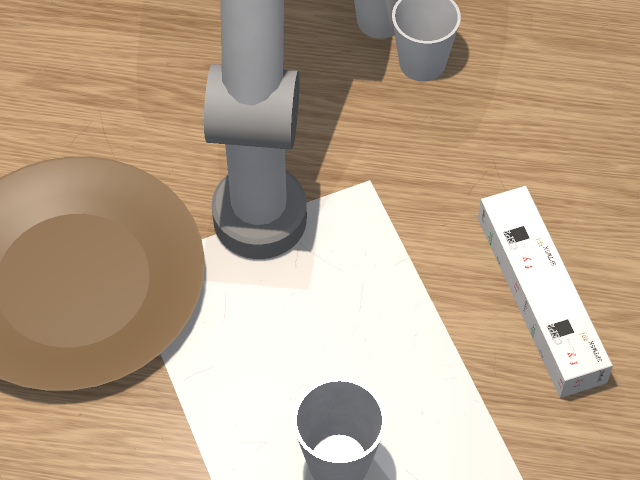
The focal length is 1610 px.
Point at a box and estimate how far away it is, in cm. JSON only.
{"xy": [544, 292], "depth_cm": 145.1}
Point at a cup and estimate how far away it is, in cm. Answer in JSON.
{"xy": [424, 27], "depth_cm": 161.8}
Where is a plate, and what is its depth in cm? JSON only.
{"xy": [91, 272], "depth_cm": 150.1}
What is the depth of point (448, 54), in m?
1.593
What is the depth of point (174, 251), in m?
1.501
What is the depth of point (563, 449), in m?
1.412
